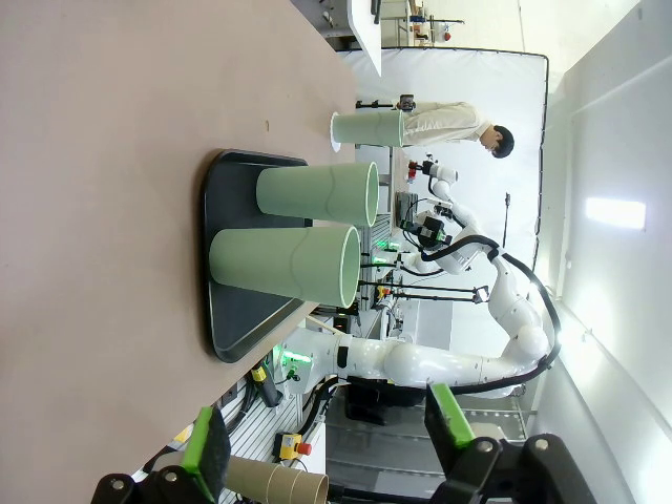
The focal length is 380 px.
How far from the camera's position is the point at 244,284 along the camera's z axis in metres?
0.39

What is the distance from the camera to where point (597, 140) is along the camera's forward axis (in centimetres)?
310.2

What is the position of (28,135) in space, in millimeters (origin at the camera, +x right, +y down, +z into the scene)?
(-183, -76, 172)

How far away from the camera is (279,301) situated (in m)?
0.63

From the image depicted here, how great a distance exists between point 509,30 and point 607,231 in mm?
2512

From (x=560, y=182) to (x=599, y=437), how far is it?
282.1 cm

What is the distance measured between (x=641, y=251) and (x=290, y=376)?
3091mm

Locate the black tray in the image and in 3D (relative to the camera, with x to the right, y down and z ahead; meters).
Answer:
(226, 328), at (-0.126, 0.084, 0.455)

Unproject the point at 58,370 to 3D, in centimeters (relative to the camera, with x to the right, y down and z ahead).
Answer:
(-18.7, 7.6, 21.0)

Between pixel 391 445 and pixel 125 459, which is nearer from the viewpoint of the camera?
pixel 125 459

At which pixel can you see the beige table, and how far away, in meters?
[105,211], 0.251 meters

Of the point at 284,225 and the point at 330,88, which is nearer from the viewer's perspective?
the point at 284,225

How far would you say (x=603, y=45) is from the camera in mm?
2710

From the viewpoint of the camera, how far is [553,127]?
12.201 feet

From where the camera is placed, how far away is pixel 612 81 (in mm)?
2667

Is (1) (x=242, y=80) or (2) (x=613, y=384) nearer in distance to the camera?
(1) (x=242, y=80)

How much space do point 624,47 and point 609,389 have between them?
3144 millimetres

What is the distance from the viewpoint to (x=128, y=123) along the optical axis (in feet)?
0.86

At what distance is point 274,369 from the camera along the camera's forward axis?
0.86 m
